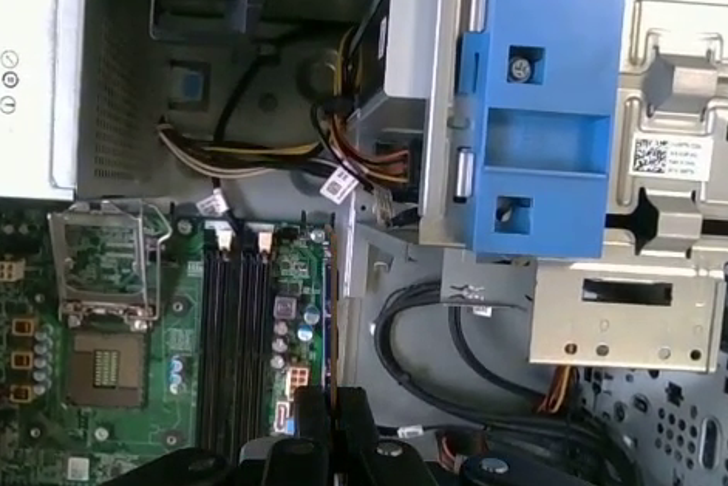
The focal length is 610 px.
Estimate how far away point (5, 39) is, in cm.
18.1
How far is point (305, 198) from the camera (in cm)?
33.9
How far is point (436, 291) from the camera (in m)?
0.339
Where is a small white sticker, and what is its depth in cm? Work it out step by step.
Pixel: (660, 155)
Opposite edges: (632, 152), (709, 160)
Apparent size = √((709 − 632)² + (160 − 152)²) = 77 px
Actual size ≈ 2.4 cm
Depth = focal length × actual size / apparent size = 610 × 2.4 / 77 = 19.0 cm
